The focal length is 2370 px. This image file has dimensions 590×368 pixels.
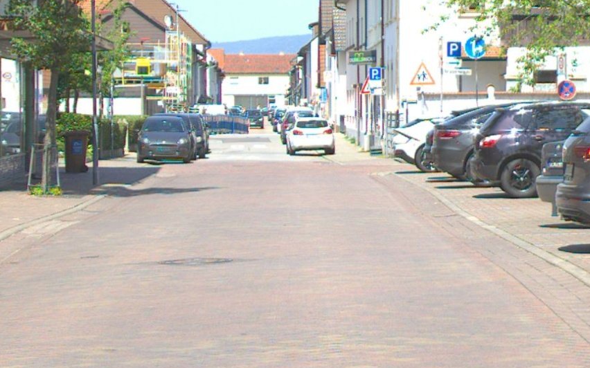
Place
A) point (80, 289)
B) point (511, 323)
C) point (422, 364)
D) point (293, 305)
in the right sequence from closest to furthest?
point (422, 364), point (511, 323), point (293, 305), point (80, 289)

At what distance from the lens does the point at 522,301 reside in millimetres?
18493

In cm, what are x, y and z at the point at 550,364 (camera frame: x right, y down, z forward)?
(155, 110, 1444)

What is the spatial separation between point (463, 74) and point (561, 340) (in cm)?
4787

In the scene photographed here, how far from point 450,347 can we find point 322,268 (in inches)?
310

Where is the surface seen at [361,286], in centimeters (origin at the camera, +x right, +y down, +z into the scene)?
(57, 88, 2036)

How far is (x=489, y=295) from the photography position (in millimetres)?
19318

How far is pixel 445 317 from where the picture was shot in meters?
17.3

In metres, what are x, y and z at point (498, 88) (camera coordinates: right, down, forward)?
(6.54, -3.05, 75.91)

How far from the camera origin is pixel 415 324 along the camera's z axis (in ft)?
55.2

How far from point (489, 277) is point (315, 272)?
1949mm

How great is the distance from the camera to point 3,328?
17.5m

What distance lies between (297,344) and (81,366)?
1777 millimetres

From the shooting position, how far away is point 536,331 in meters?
16.3

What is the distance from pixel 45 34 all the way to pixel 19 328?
111 feet

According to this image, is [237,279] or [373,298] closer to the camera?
[373,298]

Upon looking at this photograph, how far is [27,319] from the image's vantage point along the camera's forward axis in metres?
18.3

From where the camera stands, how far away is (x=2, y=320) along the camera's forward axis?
1818 cm

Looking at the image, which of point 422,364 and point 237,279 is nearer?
point 422,364

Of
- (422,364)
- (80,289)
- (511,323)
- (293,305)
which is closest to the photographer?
(422,364)

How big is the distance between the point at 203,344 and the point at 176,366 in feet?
5.75

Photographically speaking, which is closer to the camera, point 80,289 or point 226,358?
point 226,358

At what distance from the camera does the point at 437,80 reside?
71.7 m
